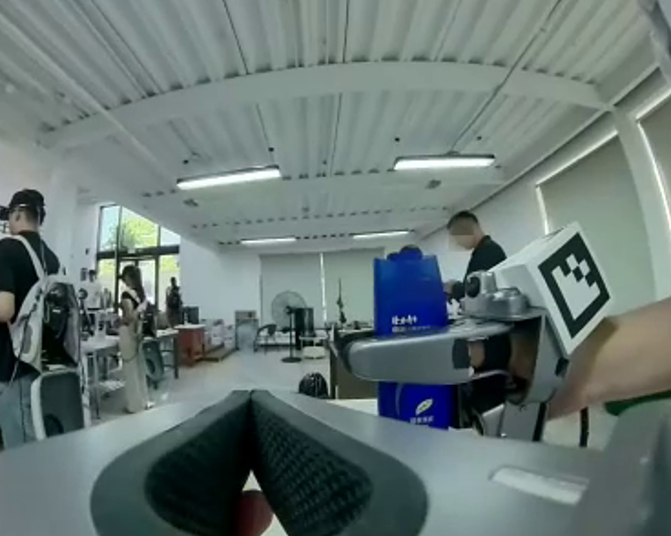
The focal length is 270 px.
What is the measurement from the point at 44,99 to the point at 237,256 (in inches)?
144.01

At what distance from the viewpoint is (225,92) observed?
168.1 cm

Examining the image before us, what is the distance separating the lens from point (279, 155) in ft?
9.645

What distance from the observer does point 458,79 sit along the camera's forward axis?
1881mm

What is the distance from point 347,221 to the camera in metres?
4.674

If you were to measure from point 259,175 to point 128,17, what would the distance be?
6.103ft

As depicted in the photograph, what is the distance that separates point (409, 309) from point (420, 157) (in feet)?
9.708

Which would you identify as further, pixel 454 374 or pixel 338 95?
pixel 338 95

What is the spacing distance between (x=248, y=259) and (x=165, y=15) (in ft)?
12.743

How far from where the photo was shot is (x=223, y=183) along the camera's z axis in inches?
104.40

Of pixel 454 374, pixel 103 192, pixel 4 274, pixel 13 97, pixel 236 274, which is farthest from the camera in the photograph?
pixel 236 274

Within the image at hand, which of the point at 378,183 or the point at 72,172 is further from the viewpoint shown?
the point at 378,183

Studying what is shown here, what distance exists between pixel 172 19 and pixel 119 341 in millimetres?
2918

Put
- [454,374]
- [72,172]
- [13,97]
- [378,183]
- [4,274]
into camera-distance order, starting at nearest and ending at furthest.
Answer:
[454,374] < [4,274] < [13,97] < [72,172] < [378,183]

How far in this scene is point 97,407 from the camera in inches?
75.37

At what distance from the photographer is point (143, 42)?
44.65 inches

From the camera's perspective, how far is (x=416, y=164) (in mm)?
2842

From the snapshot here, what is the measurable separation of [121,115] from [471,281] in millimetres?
2573

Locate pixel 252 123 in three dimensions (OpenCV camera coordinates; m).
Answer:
(-0.718, -1.371, 2.293)

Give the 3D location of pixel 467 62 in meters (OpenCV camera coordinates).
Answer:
(1.151, -1.571, 1.889)

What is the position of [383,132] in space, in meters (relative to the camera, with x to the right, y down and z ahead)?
(0.558, -1.403, 2.777)

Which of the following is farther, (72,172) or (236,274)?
(236,274)

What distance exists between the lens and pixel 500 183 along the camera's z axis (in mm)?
3904
